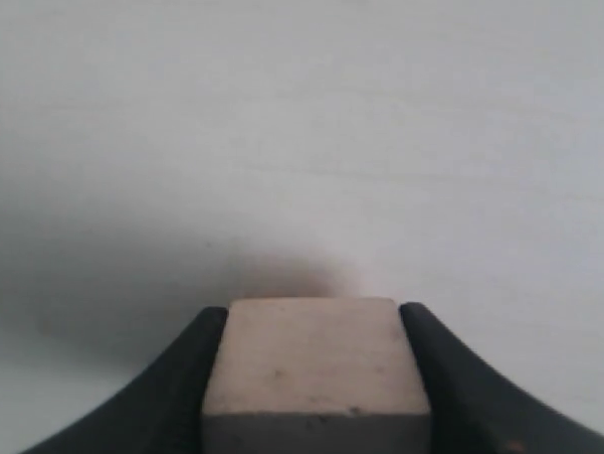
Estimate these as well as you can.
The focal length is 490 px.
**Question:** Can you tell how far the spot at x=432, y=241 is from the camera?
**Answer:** 13.2 centimetres

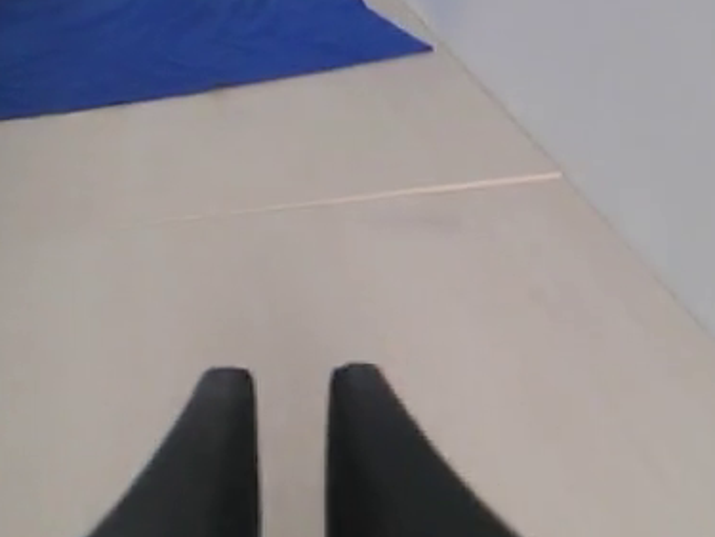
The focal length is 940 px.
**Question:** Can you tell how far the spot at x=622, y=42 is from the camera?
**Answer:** 78.2 centimetres

